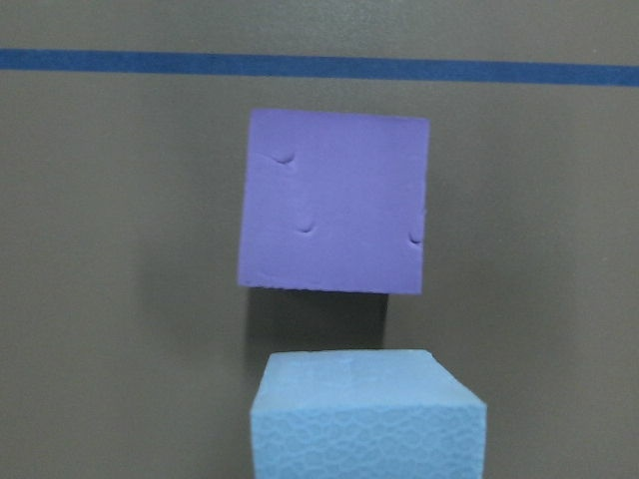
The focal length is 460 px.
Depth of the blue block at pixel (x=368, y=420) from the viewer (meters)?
0.112 meters.
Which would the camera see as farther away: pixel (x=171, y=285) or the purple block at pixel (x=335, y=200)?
Pixel (x=171, y=285).
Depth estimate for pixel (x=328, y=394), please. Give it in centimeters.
12.0 centimeters.
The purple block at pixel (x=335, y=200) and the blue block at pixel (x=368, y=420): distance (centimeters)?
7.0 centimeters.
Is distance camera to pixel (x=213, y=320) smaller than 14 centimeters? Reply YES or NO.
NO.
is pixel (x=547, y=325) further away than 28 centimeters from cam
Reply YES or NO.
NO.
